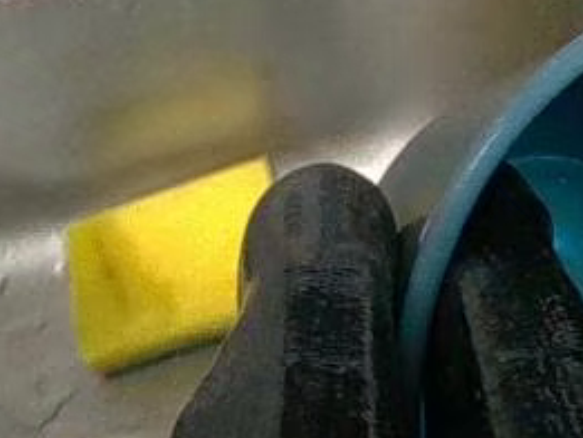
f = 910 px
| camera range to point x=106, y=162 | 38.2 centimeters |
| point x=465, y=300 range from camera | 7.1 centimeters |
| point x=452, y=360 depth value | 7.0 centimeters |
